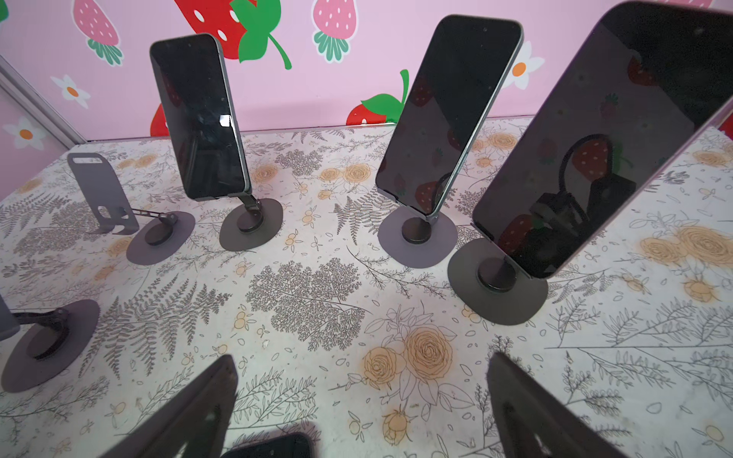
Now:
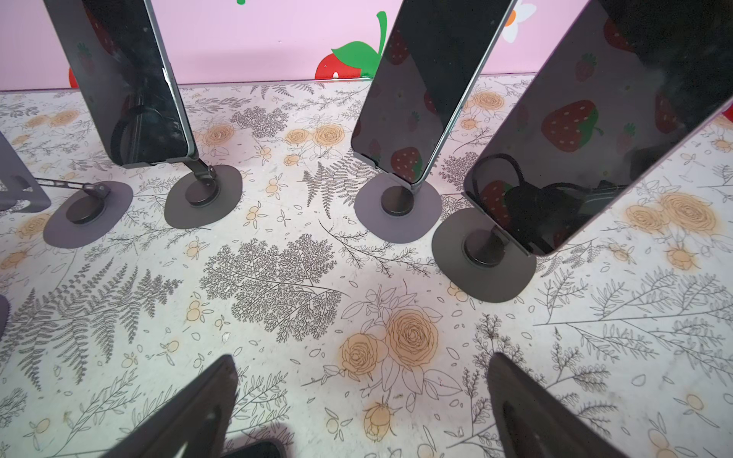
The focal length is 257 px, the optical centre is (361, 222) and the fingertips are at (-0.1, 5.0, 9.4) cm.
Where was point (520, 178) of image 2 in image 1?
[520, 210]
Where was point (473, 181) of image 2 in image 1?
[482, 212]
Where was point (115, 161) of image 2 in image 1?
[189, 195]
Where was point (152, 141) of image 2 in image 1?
[217, 178]
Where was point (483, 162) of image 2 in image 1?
[489, 195]
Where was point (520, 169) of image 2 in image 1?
[520, 202]
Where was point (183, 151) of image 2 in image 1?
[241, 187]
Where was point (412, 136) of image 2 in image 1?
[436, 170]
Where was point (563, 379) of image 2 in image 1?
[574, 401]
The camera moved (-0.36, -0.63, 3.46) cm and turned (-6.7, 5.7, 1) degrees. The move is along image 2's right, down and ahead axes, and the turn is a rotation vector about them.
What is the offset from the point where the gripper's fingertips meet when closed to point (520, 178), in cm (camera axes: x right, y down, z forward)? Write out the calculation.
In image 1: (520, 210)
Lens distortion: small
With the camera's turn undone = (520, 210) rotated by (6.7, -5.7, -1) degrees = (488, 179)
Disparity in x = 488 - 520 = -32 px
Pixels from centre = 488 - 361 = 127 px
Depth = (focal length * move right - pixels from centre * move ahead) / disparity = (257 * (-0.36) - 127 * 3.46) / (-32) = (-92.52 - 439.42) / (-32) = -531.94 / (-32) = 16.6 cm
Right of the camera: about 10.2 cm
Down from the camera: about -2.7 cm
Offset = (right, down, depth) - fingertips = (10.2, -2.7, 16.6) - (-0.1, 5.0, 9.4) = (10.3, -7.7, 7.2) cm
Is that point where the fingertips would close? no
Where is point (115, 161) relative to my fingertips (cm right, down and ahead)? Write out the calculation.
In image 1: (189, 195)
Lens distortion: small
With the camera's turn undone = (189, 195) rotated by (6.7, -5.7, -1) degrees = (144, 164)
Disparity in x = 144 - 115 = 29 px
Pixels from centre = 144 - 361 = -217 px
Depth = (focal length * move right - pixels from centre * move ahead) / disparity = (257 * (-0.36) - (-217) * 3.46) / 29 = (-92.52 - (-750.82)) / 29 = 658.3 / 29 = 22.7 cm
Right of the camera: about -21.8 cm
Down from the camera: about -5.1 cm
Offset = (right, down, depth) - fingertips = (-21.8, -5.1, 22.7) - (-0.1, 5.0, 9.4) = (-21.7, -10.1, 13.3) cm
Is that point where the fingertips would close? no
